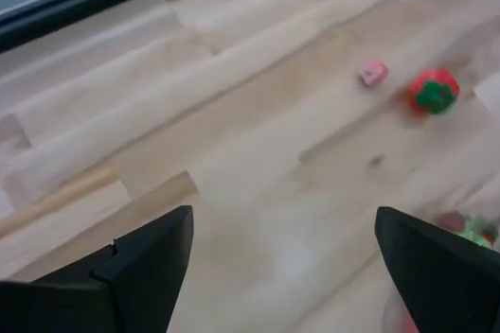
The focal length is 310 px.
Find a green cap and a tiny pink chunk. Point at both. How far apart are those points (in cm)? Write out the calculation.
Green cap: pixel (434, 92), depth ≈ 29.6 cm
Tiny pink chunk: pixel (373, 73), depth ≈ 31.3 cm
Difference across the image ≈ 5.8 cm
Depth difference = 31.3 - 29.6 = 1.7 cm
Straight-line distance = √(difference across the image² + depth difference²) = √(5.8² + 1.7²) = 6.0 cm
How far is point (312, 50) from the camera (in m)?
0.329
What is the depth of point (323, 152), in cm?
30.3
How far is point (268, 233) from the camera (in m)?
0.277
